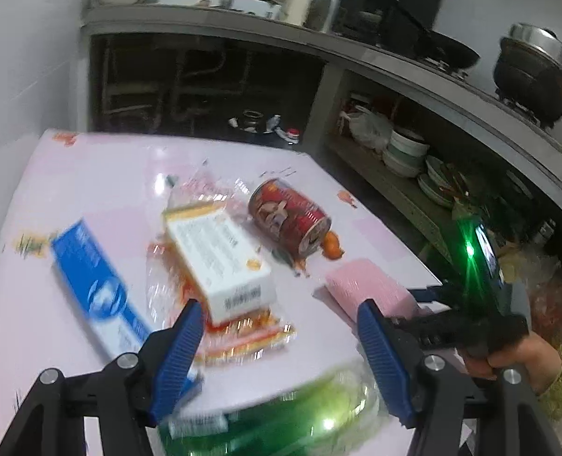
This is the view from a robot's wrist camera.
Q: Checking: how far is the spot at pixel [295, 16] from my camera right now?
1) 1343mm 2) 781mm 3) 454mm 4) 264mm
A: 1) 1343mm
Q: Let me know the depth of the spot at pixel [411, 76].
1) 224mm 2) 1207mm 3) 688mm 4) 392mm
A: 3) 688mm
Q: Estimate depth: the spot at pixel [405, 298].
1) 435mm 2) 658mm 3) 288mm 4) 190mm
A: 3) 288mm
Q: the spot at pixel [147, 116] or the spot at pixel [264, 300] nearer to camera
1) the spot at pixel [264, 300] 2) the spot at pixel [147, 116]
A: 1) the spot at pixel [264, 300]
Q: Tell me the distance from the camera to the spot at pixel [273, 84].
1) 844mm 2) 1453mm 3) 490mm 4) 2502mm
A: 2) 1453mm
